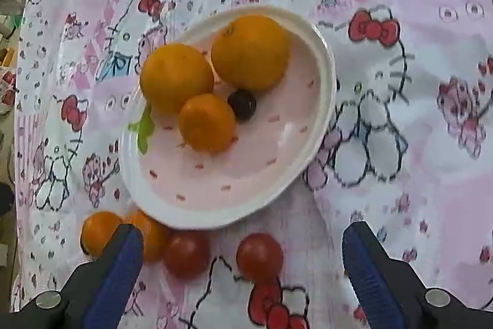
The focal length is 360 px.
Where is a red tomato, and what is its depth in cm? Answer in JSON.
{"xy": [258, 252], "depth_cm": 21.3}
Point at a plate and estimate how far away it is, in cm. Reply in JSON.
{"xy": [187, 189], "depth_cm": 28.0}
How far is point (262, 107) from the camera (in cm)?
28.2
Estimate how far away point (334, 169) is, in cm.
22.6
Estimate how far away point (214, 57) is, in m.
0.27
